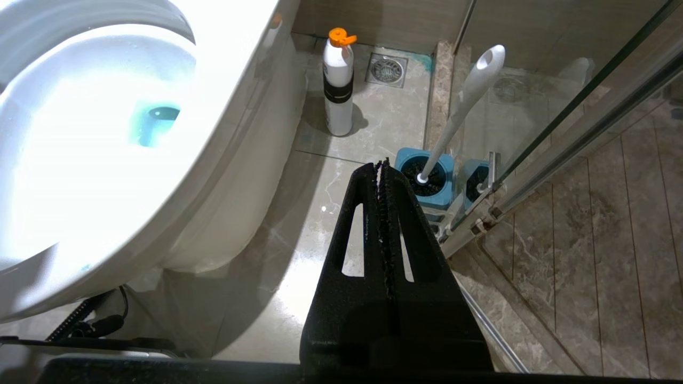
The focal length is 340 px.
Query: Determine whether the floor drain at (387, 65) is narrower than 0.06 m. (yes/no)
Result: No.
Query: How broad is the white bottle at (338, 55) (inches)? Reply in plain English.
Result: The breadth of the white bottle at (338, 55) is about 2 in.
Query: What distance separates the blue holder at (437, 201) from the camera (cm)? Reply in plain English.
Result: Along the camera's viewing axis, the blue holder at (437, 201) is 55 cm out.
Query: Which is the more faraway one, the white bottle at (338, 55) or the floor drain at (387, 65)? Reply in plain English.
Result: Between the white bottle at (338, 55) and the floor drain at (387, 65), the object deeper in the scene is the floor drain.
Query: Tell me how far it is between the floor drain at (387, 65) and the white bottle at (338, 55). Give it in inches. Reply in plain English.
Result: distance from the floor drain at (387, 65) to the white bottle at (338, 55) is roughly 13 in
